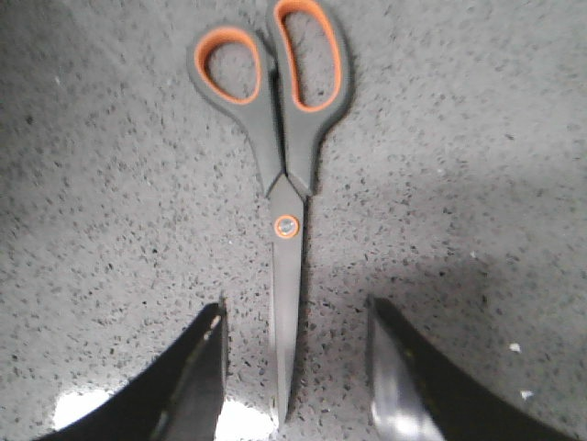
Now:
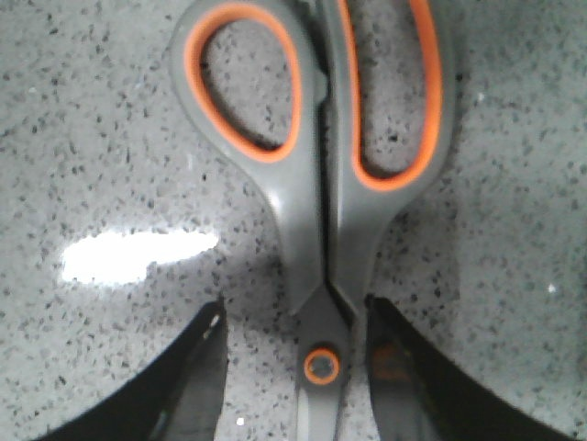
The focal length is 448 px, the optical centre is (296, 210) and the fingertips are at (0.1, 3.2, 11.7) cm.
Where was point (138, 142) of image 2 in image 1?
[169, 113]
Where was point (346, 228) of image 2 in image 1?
[293, 136]
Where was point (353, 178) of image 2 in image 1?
[294, 107]
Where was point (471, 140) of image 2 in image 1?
[368, 88]
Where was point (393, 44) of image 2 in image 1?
[313, 45]
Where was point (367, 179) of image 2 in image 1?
[303, 107]
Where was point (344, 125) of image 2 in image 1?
[286, 80]
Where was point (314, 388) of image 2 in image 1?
[282, 240]
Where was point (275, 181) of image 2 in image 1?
[247, 114]
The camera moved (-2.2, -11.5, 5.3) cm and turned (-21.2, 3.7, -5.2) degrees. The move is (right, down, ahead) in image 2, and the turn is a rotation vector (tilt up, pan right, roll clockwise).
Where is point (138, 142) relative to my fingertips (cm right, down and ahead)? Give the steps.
In image 1: (169, 113)
Lens distortion: small
Without the rotation = (169, 113) rotated by (21.2, -3.7, 5.2) degrees = (131, -106)
Disparity in y = -106 − 142 = -248 px
Pixels from centre = -106 − 210 = -316 px
Depth = (focal length × move down − pixels from centre × move ahead) / disparity = (448 × (-11.5) − (-316) × 5.3) / (-248) = (-5152 − (-1674.8)) / (-248) = -3477.2 / (-248) = 14.0 cm
Right of the camera = (x − centre x) × depth / focal length = (138 − 296) × 14.0 / 448 = -4.9 cm
Down from the camera = (y − centre y) × depth / focal length = (142 − 210) × 14.0 / 448 = -2.1 cm
Offset = (right, down, depth) − fingertips = (-4.9, -2.1, 14.0) − (0.1, 3.2, 11.7) = (-5.0, -5.3, 2.3) cm
Would the fingertips close on that exact spot? no
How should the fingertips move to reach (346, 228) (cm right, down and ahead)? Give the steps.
In image 1: (293, 136)
Lens distortion: small
Without the rotation = (293, 136) rotated by (21.2, -3.7, 5.2) degrees = (277, -56)
Disparity in y = -56 − 228 = -284 px
Pixels from centre = -56 − 210 = -266 px
Depth = (focal length × move down − pixels from centre × move ahead) / disparity = (448 × (-11.5) − (-266) × 5.3) / (-284) = (-5152 − (-1409.8)) / (-284) = -3742.2 / (-284) = 13.2 cm
Right of the camera = (x − centre x) × depth / focal length = (346 − 296) × 13.2 / 448 = 1.5 cm
Down from the camera = (y − centre y) × depth / focal length = (228 − 210) × 13.2 / 448 = 0.5 cm
Offset = (right, down, depth) − fingertips = (1.5, 0.5, 13.2) − (0.1, 3.2, 11.7) = (1.4, -2.7, 1.5) cm
Would the fingertips close on that exact spot? no
